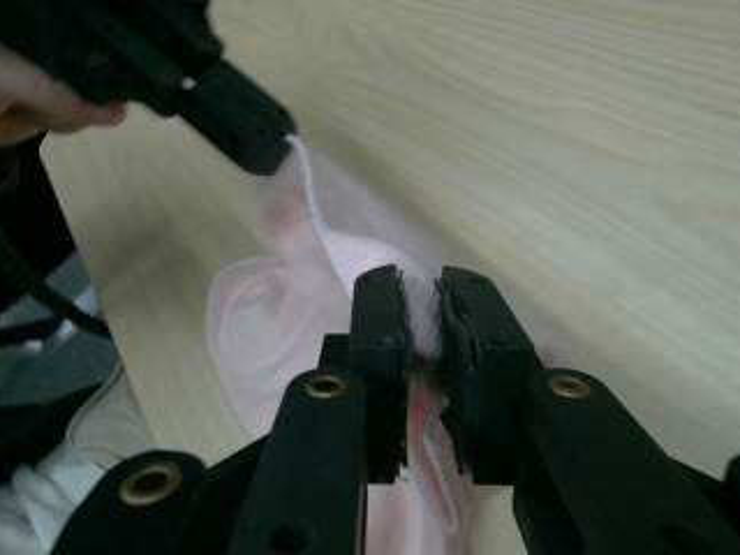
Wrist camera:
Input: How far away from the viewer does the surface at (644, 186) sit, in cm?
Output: approx. 21 cm
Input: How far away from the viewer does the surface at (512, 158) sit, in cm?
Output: approx. 24 cm
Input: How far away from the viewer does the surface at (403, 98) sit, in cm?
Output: approx. 29 cm
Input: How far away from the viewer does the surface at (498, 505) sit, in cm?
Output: approx. 17 cm
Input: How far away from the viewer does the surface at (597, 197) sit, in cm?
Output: approx. 21 cm
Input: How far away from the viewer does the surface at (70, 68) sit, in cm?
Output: approx. 16 cm
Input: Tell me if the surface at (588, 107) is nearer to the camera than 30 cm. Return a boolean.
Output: true
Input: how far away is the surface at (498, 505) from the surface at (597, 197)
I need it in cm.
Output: approx. 13 cm
